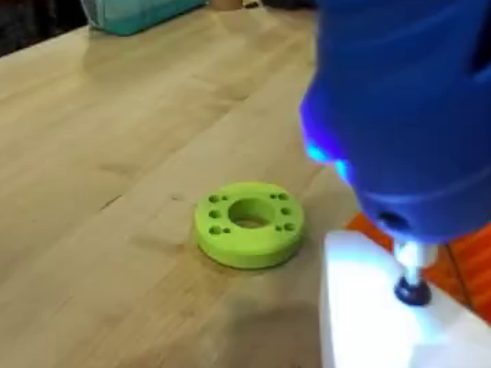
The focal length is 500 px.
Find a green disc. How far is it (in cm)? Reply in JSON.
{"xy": [247, 214], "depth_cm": 41.6}
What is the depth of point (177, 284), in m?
0.359
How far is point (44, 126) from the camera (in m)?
0.516
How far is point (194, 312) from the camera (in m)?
0.340
